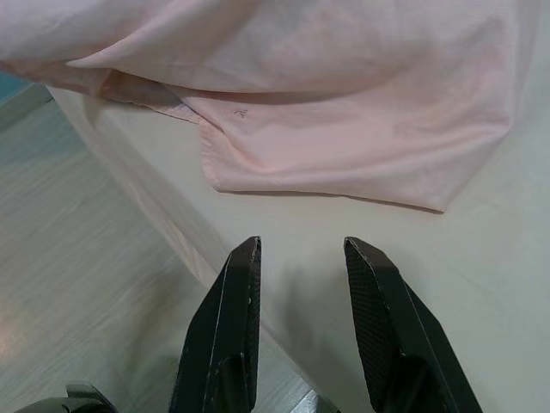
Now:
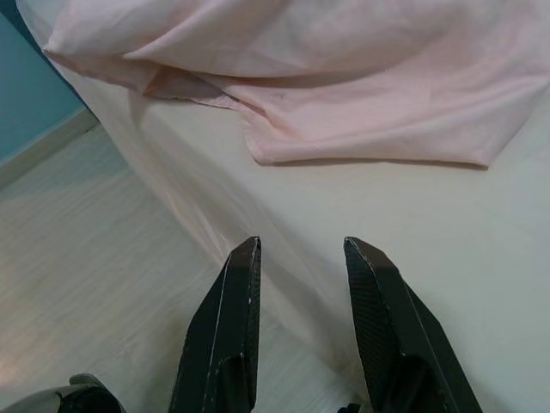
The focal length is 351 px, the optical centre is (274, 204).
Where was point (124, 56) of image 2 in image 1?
[67, 64]
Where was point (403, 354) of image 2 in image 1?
on the gripper
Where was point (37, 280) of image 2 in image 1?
[1, 261]
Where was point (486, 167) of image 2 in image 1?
[442, 212]
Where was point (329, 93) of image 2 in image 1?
[292, 115]
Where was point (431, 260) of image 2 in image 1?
hidden
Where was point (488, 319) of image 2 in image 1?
hidden
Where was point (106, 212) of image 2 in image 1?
[73, 191]
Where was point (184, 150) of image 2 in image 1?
[140, 162]
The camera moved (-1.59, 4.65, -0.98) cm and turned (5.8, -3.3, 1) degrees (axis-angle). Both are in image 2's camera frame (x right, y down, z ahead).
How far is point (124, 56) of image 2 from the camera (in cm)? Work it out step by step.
Match in image 1: (67, 64)
Lens distortion: small
Without the rotation = (67, 64) rotated by (-5.8, 3.3, -1) degrees = (98, 110)
Disparity in y = 110 − 56 = 54 px
Pixels from centre = 110 − 204 = -94 px
Depth = (focal length × move down − pixels from centre × move ahead) / disparity = (351 × 4.65 − (-94) × (-0.98)) / 54 = (1632.15 − 92.12) / 54 = 1540.03 / 54 = 28.5 cm
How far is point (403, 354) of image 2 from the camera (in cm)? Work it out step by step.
Match in image 1: it moves with the camera, so can't triangulate
Estimated depth ≈ 6.7 cm
